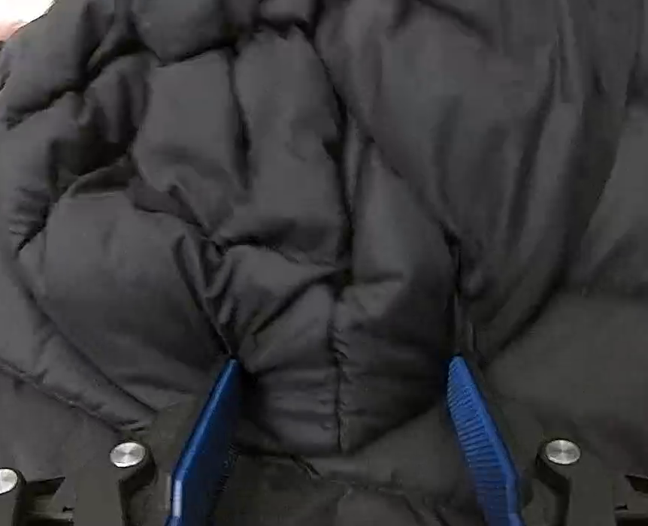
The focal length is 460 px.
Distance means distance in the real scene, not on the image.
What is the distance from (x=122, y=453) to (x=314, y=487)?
5.5 cm

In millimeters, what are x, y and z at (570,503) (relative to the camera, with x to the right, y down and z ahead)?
(38, 38, 58)

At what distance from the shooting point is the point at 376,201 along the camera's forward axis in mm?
105

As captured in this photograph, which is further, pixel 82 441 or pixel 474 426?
pixel 82 441

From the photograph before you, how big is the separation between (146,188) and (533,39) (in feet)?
0.35

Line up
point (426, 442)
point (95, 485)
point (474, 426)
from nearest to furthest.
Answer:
point (95, 485)
point (474, 426)
point (426, 442)

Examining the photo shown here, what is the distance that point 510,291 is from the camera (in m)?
0.11

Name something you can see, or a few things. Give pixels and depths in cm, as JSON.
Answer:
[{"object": "jacket", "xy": [355, 97], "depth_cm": 10.7}]

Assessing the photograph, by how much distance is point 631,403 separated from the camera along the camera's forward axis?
101 mm

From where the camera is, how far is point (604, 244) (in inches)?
4.31

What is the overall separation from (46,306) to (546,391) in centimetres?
13.8

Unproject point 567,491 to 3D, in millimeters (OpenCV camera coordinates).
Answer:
(39, 38, 61)

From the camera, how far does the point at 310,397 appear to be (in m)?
0.11

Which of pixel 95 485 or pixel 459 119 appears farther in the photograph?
pixel 459 119

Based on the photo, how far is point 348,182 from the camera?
0.11 metres

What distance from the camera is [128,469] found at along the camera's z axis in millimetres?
69

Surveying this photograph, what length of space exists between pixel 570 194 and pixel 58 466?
0.509 feet

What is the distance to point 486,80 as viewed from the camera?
0.319ft
